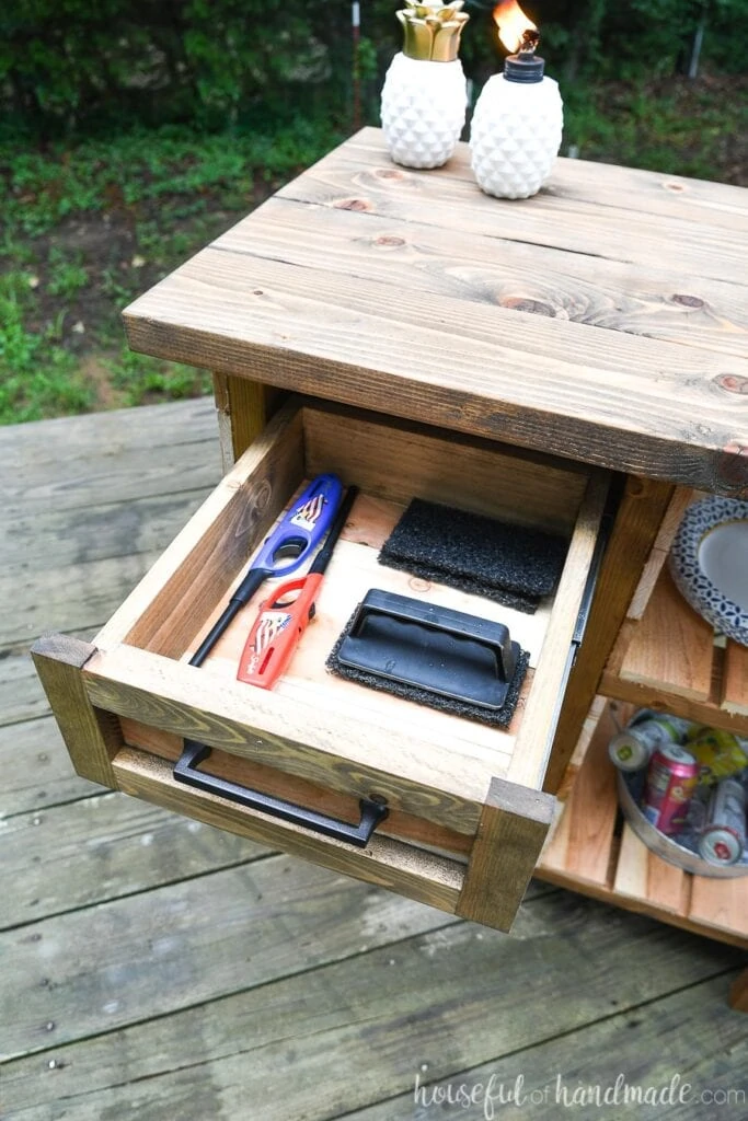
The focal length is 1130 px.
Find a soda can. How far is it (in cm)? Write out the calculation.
Pixel: (669, 787)
Edge pixels: (663, 832), (675, 743)
Size in the image = sqrt((675 - 663)^2 + (832 - 743)^2) = 90 px
Real size ≈ 10.0 cm
Distance from the camera = focal length * real size / size in the image = 1130 * 10.0 / 90 = 125.6 cm
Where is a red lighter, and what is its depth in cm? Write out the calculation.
Pixel: (286, 614)
Edge pixels: (248, 684), (356, 486)
Size in the image = sqrt((356 - 248)^2 + (684 - 486)^2) = 226 px
Real size ≈ 18.0 cm
Distance from the camera = focal length * real size / size in the image = 1130 * 18.0 / 226 = 90.0 cm
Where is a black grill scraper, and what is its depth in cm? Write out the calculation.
Pixel: (433, 656)
Edge pixels: (343, 632), (520, 685)
Size in the image = sqrt((520 - 343)^2 + (685 - 632)^2) = 185 px
Real size ≈ 14.7 cm
Distance from the camera = focal length * real size / size in the image = 1130 * 14.7 / 185 = 89.8 cm
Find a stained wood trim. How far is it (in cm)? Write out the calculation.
Pixel: (290, 738)
Edge pixels: (85, 670), (482, 801)
Size in the image = sqrt((482 - 85)^2 + (801 - 670)^2) = 418 px
Real size ≈ 28.0 cm
Distance from the camera = focal length * real size / size in the image = 1130 * 28.0 / 418 = 75.7 cm
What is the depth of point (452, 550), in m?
0.989
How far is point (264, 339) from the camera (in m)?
0.883
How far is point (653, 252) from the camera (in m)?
1.037
